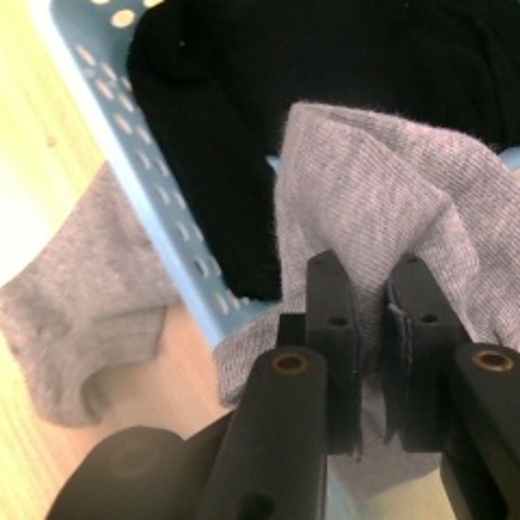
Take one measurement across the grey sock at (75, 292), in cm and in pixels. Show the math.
Actual size ≈ 7.9 cm
Edge pixels: (35, 258), (150, 356)
Apparent size = √((150 − 35)² + (356 − 258)²) = 151 px
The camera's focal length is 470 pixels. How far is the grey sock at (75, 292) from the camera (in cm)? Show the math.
Depth = focal length × actual size / apparent size = 470 × 7.9 / 151 = 24.6 cm
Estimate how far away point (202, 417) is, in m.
0.237
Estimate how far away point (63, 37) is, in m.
0.161
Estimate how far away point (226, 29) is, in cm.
22.1
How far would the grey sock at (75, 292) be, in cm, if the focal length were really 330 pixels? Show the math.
Depth = focal length × actual size / apparent size = 330 × 7.9 / 151 = 17.3 cm
